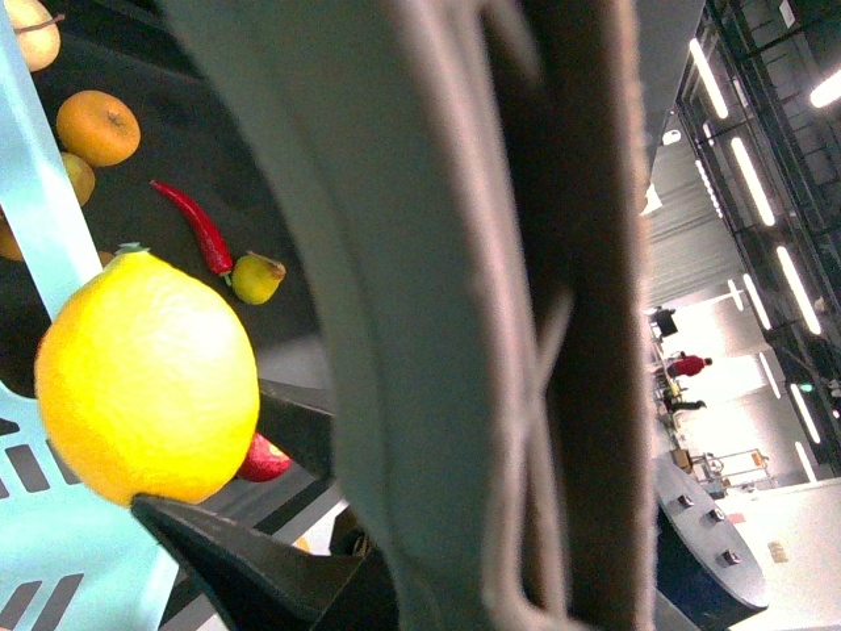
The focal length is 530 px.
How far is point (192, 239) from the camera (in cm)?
71.1
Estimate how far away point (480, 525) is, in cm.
6.9
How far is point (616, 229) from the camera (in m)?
0.070
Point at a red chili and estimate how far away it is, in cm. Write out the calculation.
Pixel: (217, 257)
Edges: (169, 186), (231, 274)
Size in the image = √((231 − 169)² + (274 − 186)²) = 108 px
True size ≈ 14.0 cm
Distance = focal length × true size / size in the image = 530 × 14.0 / 108 = 68.7 cm
